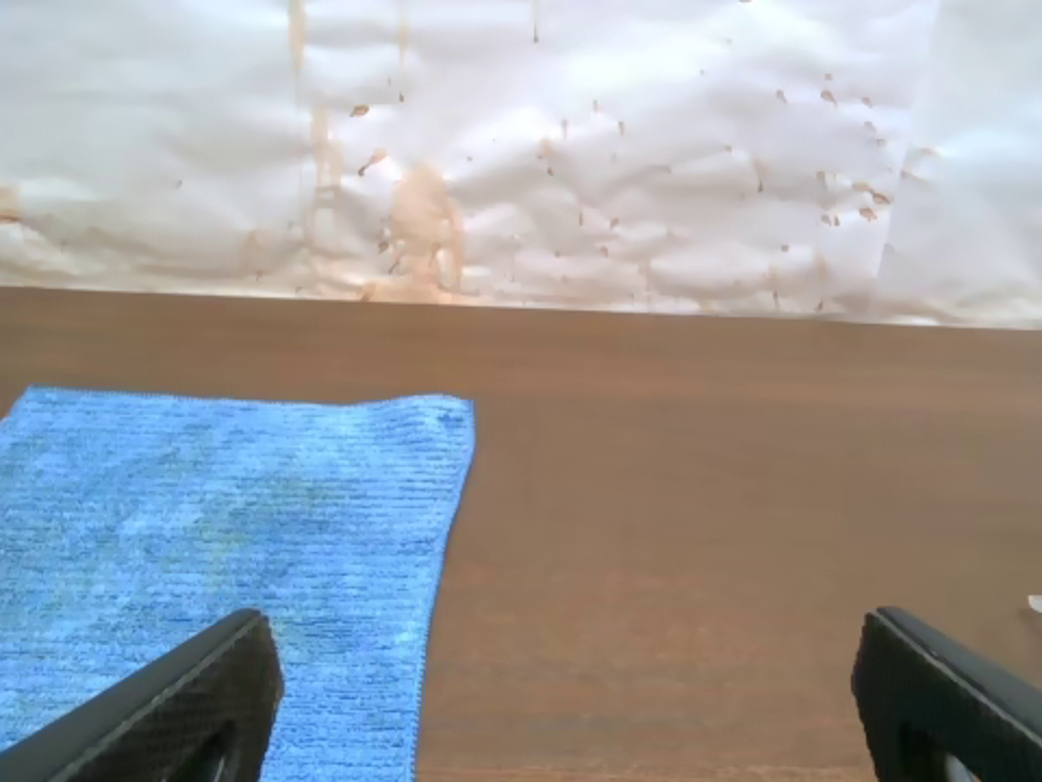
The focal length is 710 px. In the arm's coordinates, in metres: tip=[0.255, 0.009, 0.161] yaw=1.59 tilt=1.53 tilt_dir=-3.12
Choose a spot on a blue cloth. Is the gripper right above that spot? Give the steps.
Blue cloth: pixel (137, 511)
Where the gripper would land: below the picture
Error right in the picture ≈ -0.224 m
Error up in the picture ≈ 0.210 m
Picture right, in the arm's axes = (cos(yaw), sin(yaw)) = (cos(1.59), sin(1.59)) = (-0.019, 1.000)
Picture up, in the arm's axes = (-sin(yaw), cos(yaw)) = (-1.000, -0.019)
Move = error right × picture right + error up × picture up = -0.224 × (-0.019, 1.000) + 0.210 × (-1.000, -0.019) = (-0.206, -0.228) m
Target = tip + move = (0.255, 0.009) + (-0.206, -0.228) = (0.049, -0.219) m
Length of the move = √((-0.206)² + (-0.228)²) = 0.307 m
Lined up (within 0.02 m)? 0.307 ≥ 0.02, so no
